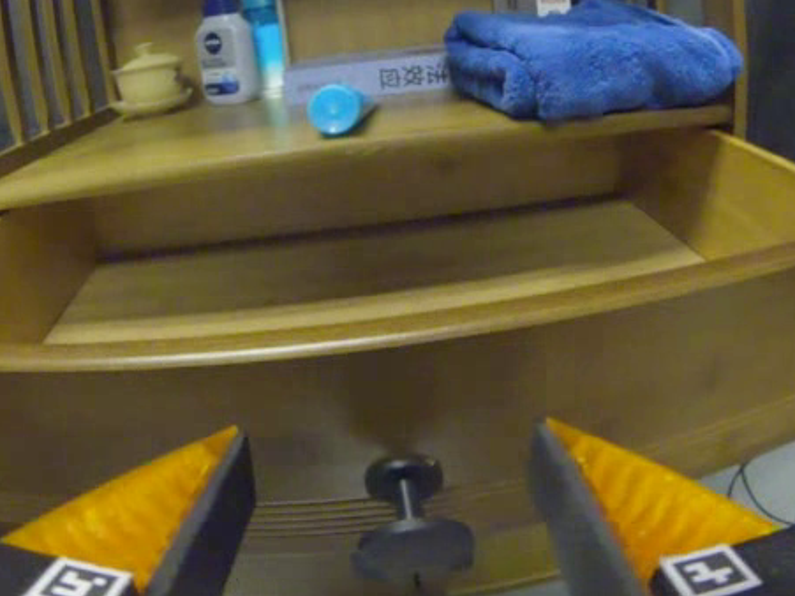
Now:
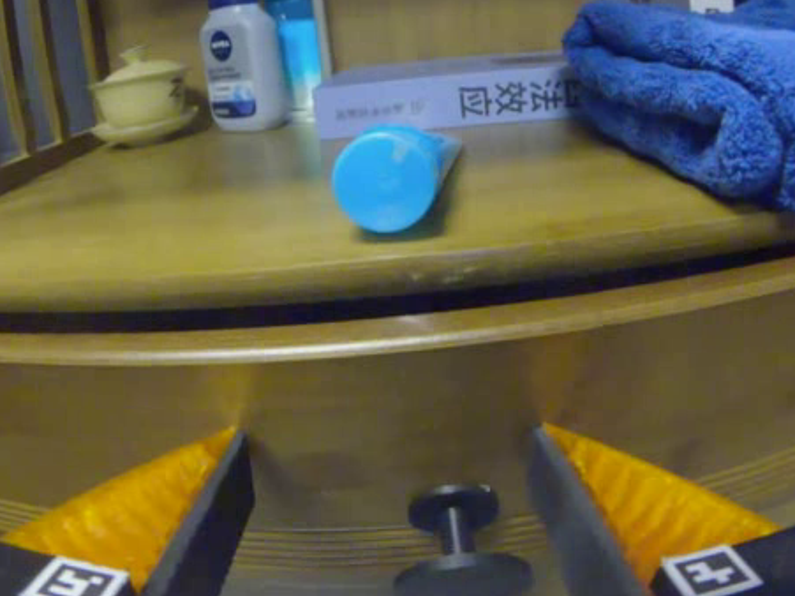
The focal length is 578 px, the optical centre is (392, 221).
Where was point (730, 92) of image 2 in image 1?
[510, 60]
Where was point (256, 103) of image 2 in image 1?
[239, 83]
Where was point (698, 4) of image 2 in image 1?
[543, 8]
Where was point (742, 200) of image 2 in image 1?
[522, 116]
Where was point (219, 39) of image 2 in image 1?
[211, 39]
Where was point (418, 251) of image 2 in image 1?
[349, 143]
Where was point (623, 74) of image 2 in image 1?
[469, 56]
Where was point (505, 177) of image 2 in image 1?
[399, 116]
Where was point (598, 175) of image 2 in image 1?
[452, 112]
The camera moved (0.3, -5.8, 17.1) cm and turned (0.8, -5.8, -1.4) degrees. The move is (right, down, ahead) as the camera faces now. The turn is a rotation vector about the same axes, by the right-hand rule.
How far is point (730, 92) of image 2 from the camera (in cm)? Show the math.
Same point in image 1: (510, 60)
Lens distortion: too large to triangulate
Depth by eye ~ 15.2 cm
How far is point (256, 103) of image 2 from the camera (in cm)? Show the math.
Same point in image 1: (239, 83)
Lens distortion: too large to triangulate
Depth by eye ~ 39.0 cm
